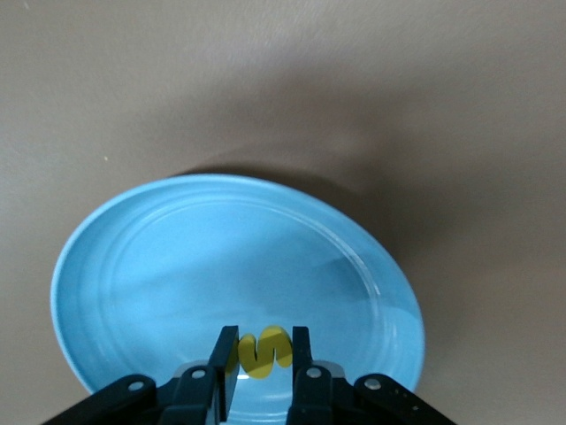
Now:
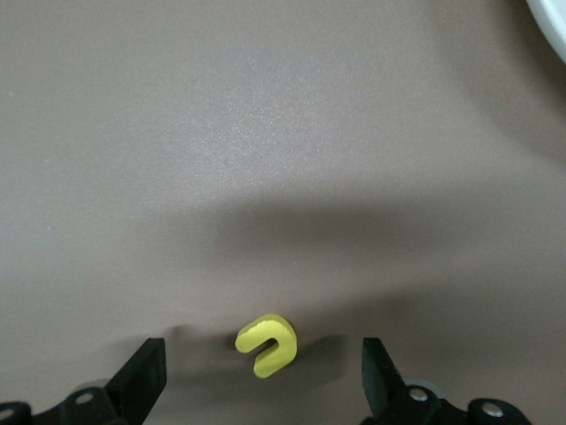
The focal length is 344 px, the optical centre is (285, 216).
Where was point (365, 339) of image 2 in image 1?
on the gripper
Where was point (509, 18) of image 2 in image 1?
out of view
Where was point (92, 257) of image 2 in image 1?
out of view
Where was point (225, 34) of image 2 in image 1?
out of view
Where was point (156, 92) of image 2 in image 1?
out of view
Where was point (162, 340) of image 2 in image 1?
on the gripper
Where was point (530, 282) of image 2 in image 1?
out of view
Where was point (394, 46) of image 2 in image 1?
out of view
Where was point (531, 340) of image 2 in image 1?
out of view
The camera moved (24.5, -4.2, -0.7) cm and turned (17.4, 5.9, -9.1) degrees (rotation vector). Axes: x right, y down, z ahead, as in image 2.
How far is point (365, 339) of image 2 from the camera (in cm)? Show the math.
Match in image 1: it moves with the camera, so can't triangulate
Depth by eye: about 14.5 cm
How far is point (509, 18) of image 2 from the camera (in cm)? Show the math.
Match in image 1: out of view, so can't triangulate
Depth by eye: about 14.3 cm
